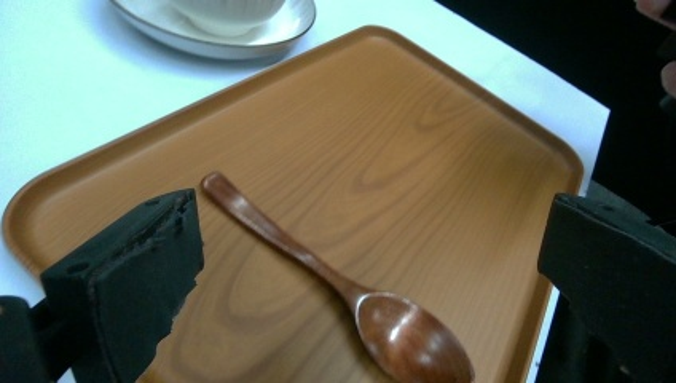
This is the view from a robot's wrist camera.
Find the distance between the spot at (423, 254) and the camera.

about 22.7 cm

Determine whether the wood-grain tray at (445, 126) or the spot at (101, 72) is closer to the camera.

the spot at (101, 72)

